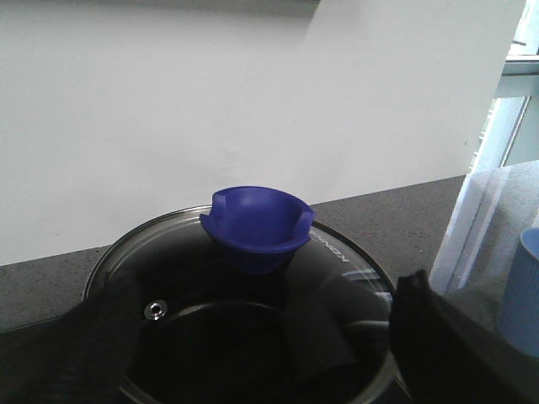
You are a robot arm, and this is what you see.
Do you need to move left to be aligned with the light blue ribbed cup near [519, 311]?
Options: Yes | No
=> No
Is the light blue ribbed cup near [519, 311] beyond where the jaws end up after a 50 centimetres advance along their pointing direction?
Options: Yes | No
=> No
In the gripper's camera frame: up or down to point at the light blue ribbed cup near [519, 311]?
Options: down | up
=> down
